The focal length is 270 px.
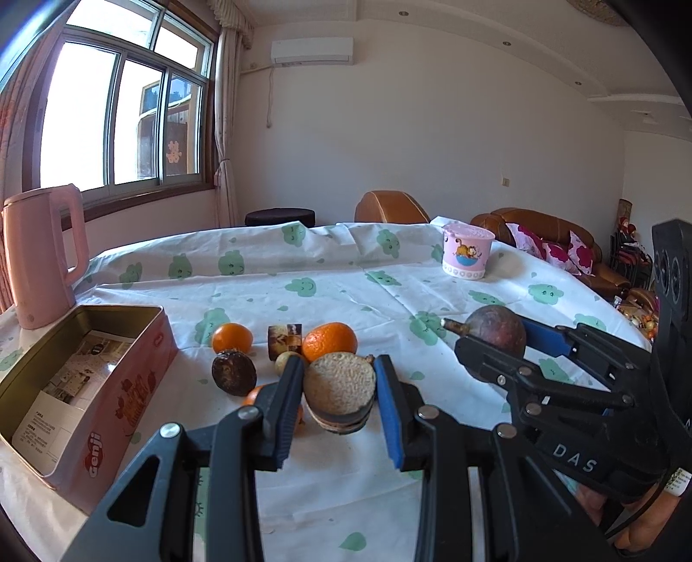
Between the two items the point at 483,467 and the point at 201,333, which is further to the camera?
the point at 201,333

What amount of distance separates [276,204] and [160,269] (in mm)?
2248

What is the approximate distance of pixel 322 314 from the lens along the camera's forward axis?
1.007 ft

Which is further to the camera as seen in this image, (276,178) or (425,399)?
(276,178)

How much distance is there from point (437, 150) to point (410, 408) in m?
2.73

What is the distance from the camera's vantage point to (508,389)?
10.4cm

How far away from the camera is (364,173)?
7.616 ft

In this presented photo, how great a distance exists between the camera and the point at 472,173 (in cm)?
224.6

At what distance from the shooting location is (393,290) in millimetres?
374

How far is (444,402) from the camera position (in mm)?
185

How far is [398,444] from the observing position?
6.9 centimetres

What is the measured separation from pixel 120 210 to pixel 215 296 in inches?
51.04

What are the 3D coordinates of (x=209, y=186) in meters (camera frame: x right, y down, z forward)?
(-1.127, -0.960, 1.973)

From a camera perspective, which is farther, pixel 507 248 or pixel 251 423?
pixel 507 248

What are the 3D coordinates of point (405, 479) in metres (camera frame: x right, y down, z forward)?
(0.040, 0.110, 0.127)

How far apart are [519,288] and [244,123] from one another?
2689 millimetres

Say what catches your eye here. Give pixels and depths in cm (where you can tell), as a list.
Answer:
- brown block (285, 340): 21.7 cm
- dark wrinkled fruit (233, 372): 17.7 cm
- pink kettle (41, 255)
- desk (328, 285): 38.5 cm
- cut brown fruit (340, 391): 10.7 cm
- open tin (87, 389)

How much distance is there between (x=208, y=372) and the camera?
0.20 meters
